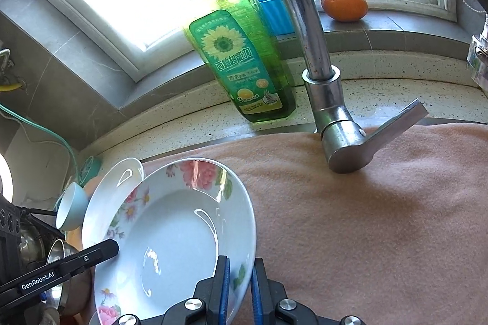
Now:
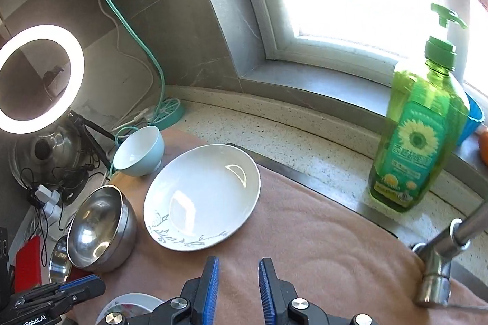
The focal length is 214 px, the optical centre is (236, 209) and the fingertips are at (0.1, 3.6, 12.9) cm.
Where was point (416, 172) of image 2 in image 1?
[252, 69]
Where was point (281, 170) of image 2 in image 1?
[169, 153]
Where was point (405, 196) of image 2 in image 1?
[270, 97]
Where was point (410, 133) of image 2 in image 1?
[214, 45]
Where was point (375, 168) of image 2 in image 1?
[230, 97]
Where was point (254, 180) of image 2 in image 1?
[140, 171]
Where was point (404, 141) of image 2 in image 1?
[217, 55]
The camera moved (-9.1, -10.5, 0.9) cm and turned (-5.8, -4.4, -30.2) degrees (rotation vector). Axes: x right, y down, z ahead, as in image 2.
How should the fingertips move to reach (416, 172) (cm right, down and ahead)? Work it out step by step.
Same point in image 1: (252, 69)
Lens distortion: too large to triangulate
Depth: about 17.9 cm
Right of the camera: about 20.7 cm
Down from the camera: about -4.2 cm
From the fingertips = (right, down, depth) - fingertips = (20.7, -4.2, 17.9) - (0.1, 3.6, 12.9) = (20.6, -7.8, 5.0) cm
Between the fingers? no
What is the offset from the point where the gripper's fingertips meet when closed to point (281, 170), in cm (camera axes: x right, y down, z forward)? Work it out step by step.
Same point in image 1: (169, 153)
Lens distortion: small
Without the rotation = (169, 153) rotated by (5.8, 4.4, 30.2) degrees = (227, 108)
Shift in y = 108 - 170 = -62 px
Pixels from centre = 108 - 209 = -101 px
Depth = (focal length * move down - pixels from centre * move ahead) / shift = (214 * (-10.5) - (-101) * 0.9) / (-62) = (-2247 - (-90.9)) / (-62) = -2156.1 / (-62) = 34.8 cm
Right of the camera: about 7.5 cm
Down from the camera: about -6.5 cm
From the fingertips = (right, down, depth) - fingertips = (7.5, -6.5, 34.8) - (0.1, 3.6, 12.9) = (7.4, -10.1, 21.9) cm
Between the fingers? no
